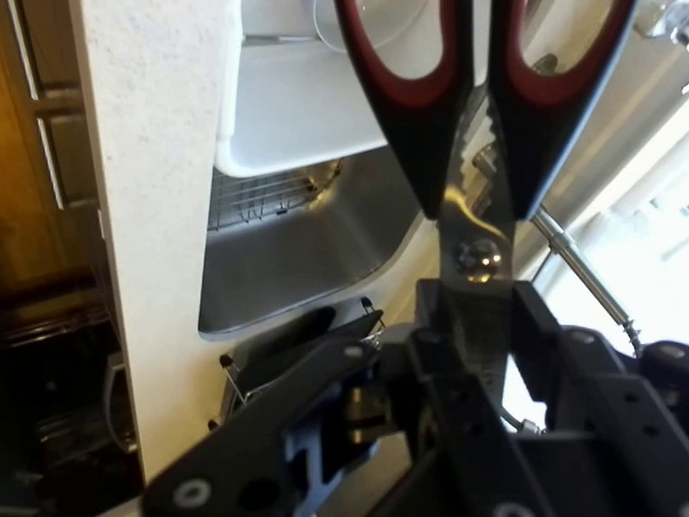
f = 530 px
1. Does the spot at pixel (300, 278) fall at a range of less than 50 cm from the camera?
1) No
2) Yes
1)
2. Let me know how far beyond the spot at pixel (539, 261) the spot at pixel (399, 247) sits along the viewing direction.
1) 96.3 cm
2) 15.0 cm
3) 27.8 cm
4) 51.8 cm
2)
3. Does the spot at pixel (559, 187) appear deeper in the image than the spot at pixel (30, 232)?
1) Yes
2) No
2)
4. Camera-to-spot at pixel (69, 446) range?
1) 105.3 cm
2) 170.8 cm
3) 449.2 cm
4) 277.0 cm
2)
5. Estimate the distance from the camera to the spot at pixel (158, 403).
1) 45.4 cm
2) 201.7 cm
3) 95.7 cm
4) 21.5 cm
3)
